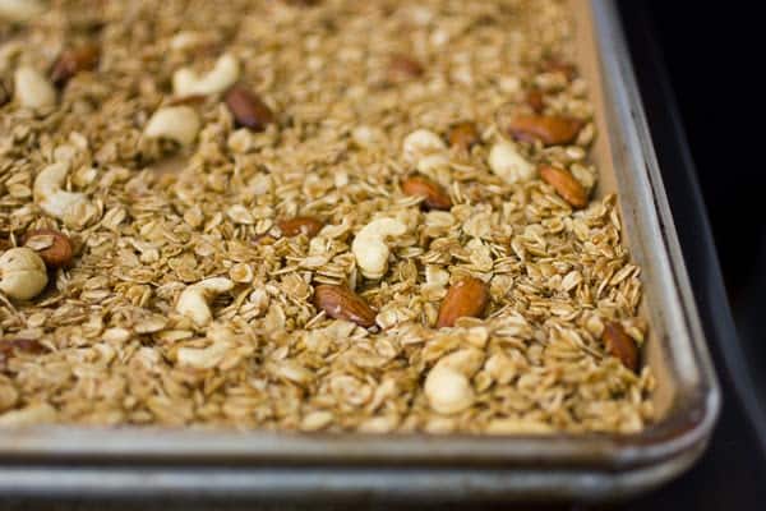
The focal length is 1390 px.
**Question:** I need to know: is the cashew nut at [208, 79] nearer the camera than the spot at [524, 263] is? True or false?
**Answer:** False

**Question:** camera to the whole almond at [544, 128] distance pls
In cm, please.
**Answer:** Approx. 44 centimetres

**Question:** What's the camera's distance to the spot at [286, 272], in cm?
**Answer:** Approx. 40 centimetres

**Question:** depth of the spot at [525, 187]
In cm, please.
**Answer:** Approx. 43 centimetres

